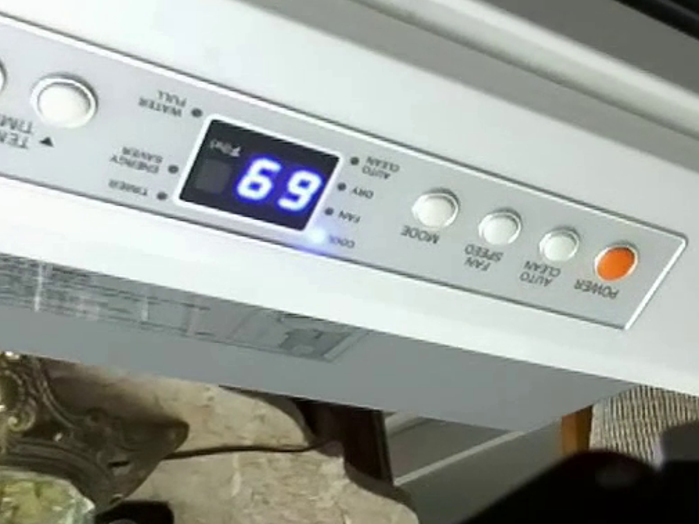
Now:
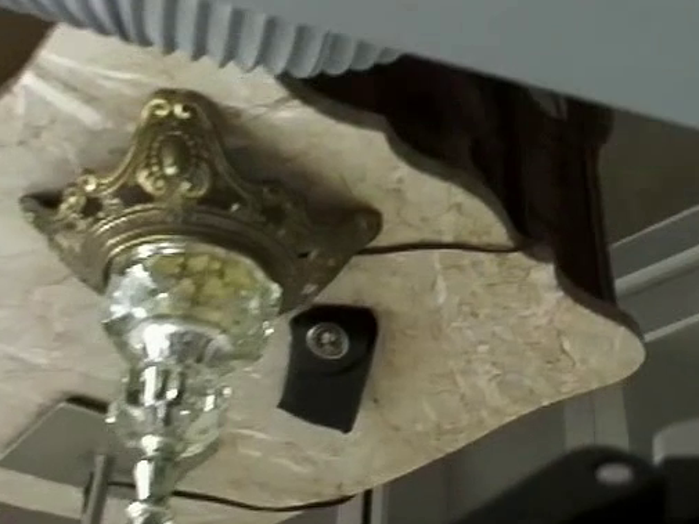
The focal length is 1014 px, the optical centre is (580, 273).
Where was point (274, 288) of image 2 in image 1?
[87, 502]
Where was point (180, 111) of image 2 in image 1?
[11, 354]
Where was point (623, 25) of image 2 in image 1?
[456, 387]
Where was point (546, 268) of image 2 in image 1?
[335, 462]
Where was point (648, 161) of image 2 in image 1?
hidden
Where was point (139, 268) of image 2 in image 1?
out of view
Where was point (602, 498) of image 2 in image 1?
on the gripper
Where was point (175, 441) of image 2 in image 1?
out of view
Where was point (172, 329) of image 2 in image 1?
out of view
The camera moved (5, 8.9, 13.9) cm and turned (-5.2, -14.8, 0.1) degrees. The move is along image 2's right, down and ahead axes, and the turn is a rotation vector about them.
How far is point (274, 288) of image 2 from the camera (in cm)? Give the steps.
In image 1: (87, 502)
Lens distortion: small
Without the rotation = (87, 502) rotated by (5.2, 14.8, -0.1) degrees = (386, 392)
Disparity in x = 386 - 274 = 112 px
Pixels from centre = 386 - 580 = -194 px
Depth = (focal length * move right - pixels from centre * move ahead) / disparity = (1014 * 5 - (-194) * 13.9) / 112 = (5070 - (-2696.6)) / 112 = 7766.6 / 112 = 69.3 cm
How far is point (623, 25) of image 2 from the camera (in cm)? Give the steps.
In image 1: (456, 387)
Lens distortion: small
Without the rotation = (456, 387) rotated by (5.2, 14.8, -0.1) degrees = (720, 294)
Disparity in y = 294 - 25 = 269 px
Pixels from centre = 294 - 273 = 21 px
Depth = (focal length * move down - pixels from centre * move ahead) / disparity = (1014 * 8.9 - 21 * 13.9) / 269 = (9024.6 - 291.9) / 269 = 8732.7 / 269 = 32.5 cm
